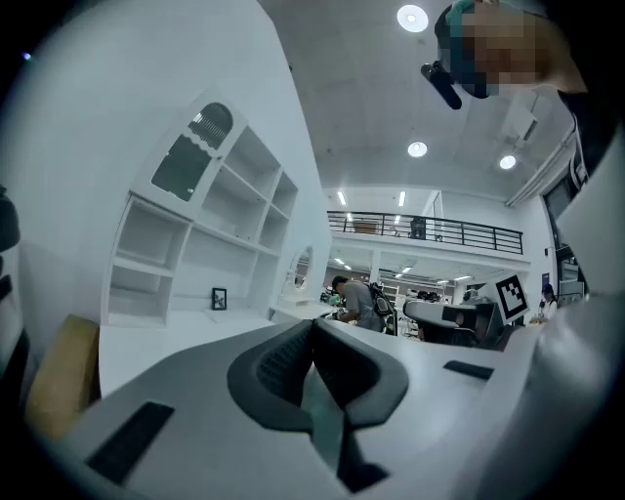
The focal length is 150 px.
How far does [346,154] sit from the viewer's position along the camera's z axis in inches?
203.19

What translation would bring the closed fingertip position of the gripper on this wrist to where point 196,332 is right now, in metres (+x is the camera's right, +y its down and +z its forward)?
(-0.589, 0.370, 0.455)

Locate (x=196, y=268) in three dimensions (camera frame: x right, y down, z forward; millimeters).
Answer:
(-769, 134, 826)

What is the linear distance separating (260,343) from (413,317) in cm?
19.5

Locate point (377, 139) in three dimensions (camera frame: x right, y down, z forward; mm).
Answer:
(2171, -3691, 4123)

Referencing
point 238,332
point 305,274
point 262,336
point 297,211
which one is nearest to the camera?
point 262,336

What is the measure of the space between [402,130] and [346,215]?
3.637m

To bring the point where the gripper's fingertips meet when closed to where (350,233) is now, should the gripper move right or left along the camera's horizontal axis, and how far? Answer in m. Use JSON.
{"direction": "right", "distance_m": 1.324}

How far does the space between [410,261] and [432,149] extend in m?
4.028

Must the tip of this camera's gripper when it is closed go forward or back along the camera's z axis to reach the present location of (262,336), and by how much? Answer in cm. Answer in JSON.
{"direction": "back", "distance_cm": 3.0}

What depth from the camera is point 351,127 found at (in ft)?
13.159

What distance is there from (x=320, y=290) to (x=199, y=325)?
2.572 metres

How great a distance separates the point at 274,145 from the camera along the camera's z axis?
4.326 ft

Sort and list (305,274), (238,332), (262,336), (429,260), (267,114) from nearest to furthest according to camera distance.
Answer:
1. (262,336)
2. (238,332)
3. (267,114)
4. (305,274)
5. (429,260)

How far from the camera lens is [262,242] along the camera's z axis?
1315mm

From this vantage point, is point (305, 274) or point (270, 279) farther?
point (305, 274)

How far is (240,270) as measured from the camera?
3.828ft

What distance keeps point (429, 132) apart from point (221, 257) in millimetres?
6182

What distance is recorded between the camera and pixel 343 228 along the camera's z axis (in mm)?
5458

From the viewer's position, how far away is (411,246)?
14.340 feet

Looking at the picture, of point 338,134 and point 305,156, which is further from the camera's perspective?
point 338,134

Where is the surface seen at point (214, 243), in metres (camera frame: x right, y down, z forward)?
(-0.698, -0.030, 0.932)

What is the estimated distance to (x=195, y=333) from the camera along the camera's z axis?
551 mm

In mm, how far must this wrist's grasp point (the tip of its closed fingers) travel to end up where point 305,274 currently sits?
2345

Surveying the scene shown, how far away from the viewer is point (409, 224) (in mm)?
4808

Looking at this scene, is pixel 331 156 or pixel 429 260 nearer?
pixel 429 260

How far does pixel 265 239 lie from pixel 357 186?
5.185m
